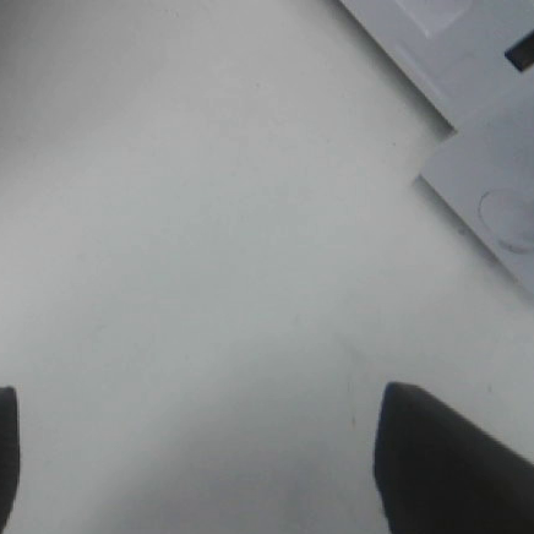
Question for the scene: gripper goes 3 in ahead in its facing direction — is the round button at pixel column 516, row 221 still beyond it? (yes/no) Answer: Yes
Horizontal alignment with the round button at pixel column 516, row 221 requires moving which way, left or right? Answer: Right
